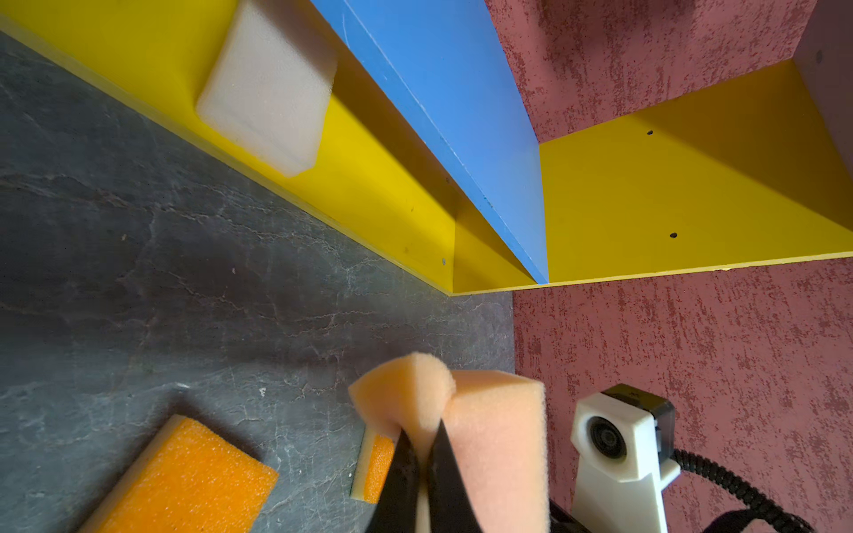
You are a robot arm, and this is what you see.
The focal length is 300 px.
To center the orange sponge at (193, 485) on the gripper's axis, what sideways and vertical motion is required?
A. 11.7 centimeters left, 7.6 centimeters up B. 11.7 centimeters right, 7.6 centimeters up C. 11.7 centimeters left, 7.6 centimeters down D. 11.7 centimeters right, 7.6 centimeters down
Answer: C. 11.7 centimeters left, 7.6 centimeters down
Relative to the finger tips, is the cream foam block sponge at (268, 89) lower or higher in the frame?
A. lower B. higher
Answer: B. higher
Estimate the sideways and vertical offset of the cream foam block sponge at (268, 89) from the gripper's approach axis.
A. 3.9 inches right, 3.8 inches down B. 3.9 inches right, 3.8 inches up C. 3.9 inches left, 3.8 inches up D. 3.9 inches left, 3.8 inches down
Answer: C. 3.9 inches left, 3.8 inches up
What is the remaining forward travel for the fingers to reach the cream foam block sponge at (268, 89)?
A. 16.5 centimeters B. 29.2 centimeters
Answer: A. 16.5 centimeters
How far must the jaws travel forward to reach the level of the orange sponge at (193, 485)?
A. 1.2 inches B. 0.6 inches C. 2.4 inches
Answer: A. 1.2 inches
